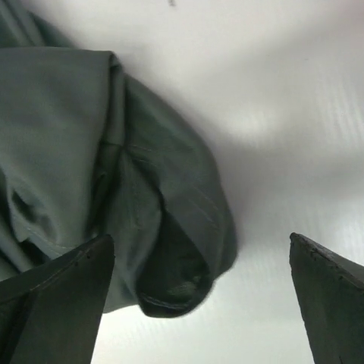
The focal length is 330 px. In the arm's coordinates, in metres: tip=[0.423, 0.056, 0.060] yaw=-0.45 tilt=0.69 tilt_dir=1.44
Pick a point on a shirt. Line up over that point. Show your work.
Shirt: pixel (51, 167)
Going straight down, the gripper lands at: (213, 228)
Error right in the picture: about -0.065 m
Error up in the picture: about 0.035 m
Picture right, in the arm's axes = (cos(yaw), sin(yaw)) = (cos(-0.45), sin(-0.45)) = (0.900, -0.435)
Picture up, in the arm's axes = (-sin(yaw), cos(yaw)) = (0.435, 0.900)
Move = error right * picture right + error up * picture up = -0.065 * (0.900, -0.435) + 0.035 * (0.435, 0.900) = (-0.043, 0.060) m
Target = tip + move = (0.423, 0.056) + (-0.043, 0.060) = (0.380, 0.116) m
Distance to move = sqrt((-0.043)^2 + 0.060^2) = 0.074 m
Already lined up (within 0.02 m)? 0.074 >= 0.02, so no
